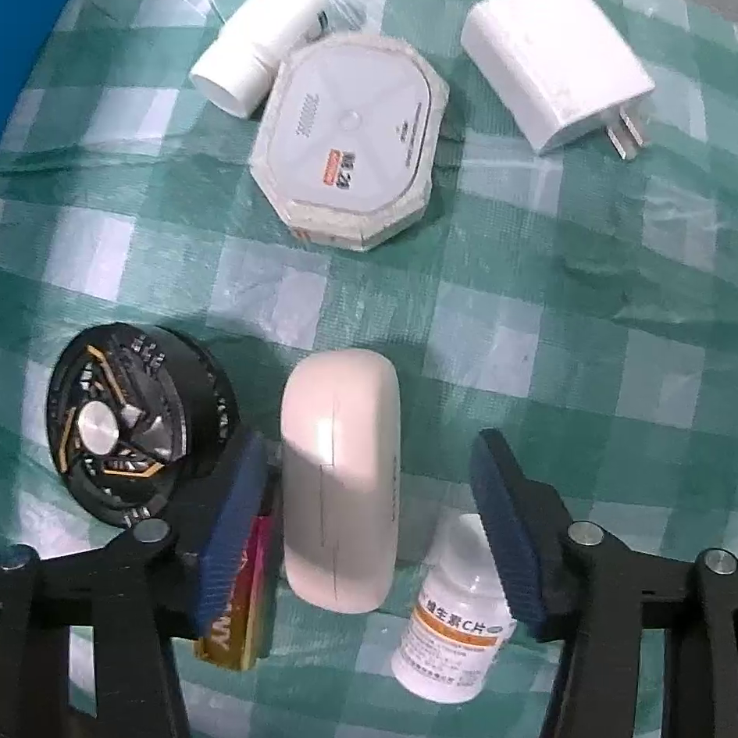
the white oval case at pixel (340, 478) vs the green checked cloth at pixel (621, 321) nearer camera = The white oval case.
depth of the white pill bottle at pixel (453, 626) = 11.3 centimeters.
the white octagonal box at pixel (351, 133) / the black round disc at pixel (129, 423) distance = 10.1 centimeters.
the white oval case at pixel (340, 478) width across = 2.9 centimeters.
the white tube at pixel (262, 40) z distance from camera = 13.1 centimeters.
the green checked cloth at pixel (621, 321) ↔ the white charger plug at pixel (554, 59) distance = 8.9 centimeters.
